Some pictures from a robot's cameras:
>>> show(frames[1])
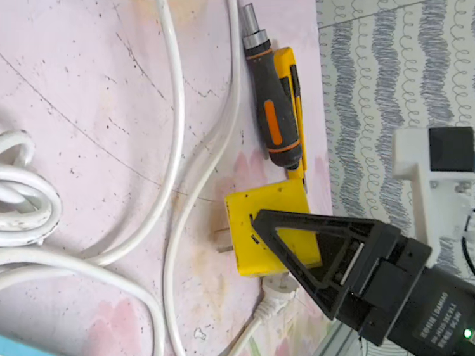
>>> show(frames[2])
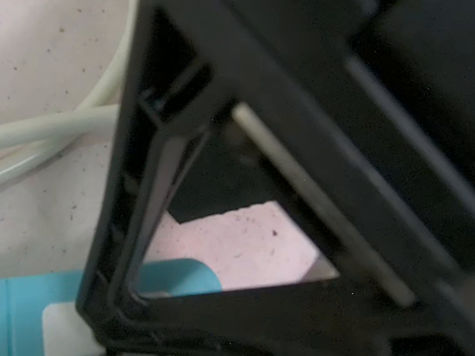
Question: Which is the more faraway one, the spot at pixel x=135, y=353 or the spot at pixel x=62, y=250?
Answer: spot at pixel x=62, y=250

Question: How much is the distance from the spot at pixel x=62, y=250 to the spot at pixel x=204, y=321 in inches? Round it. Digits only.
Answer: 3

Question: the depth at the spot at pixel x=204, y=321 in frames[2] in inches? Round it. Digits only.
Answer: 3

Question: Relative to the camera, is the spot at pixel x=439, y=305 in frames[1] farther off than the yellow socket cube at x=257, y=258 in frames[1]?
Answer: no

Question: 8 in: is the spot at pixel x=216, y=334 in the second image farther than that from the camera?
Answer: no

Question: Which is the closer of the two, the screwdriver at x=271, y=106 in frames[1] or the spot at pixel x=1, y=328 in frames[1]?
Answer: spot at pixel x=1, y=328 in frames[1]

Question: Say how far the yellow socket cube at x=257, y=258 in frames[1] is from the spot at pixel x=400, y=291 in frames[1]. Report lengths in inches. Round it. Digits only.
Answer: 4

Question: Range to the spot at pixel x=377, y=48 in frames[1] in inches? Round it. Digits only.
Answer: 27

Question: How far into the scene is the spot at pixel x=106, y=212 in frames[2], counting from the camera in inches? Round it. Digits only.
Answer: 3

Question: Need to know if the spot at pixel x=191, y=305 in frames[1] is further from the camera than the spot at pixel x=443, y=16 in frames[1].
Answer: no

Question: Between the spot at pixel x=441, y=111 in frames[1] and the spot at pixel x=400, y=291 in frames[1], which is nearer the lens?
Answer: spot at pixel x=400, y=291 in frames[1]

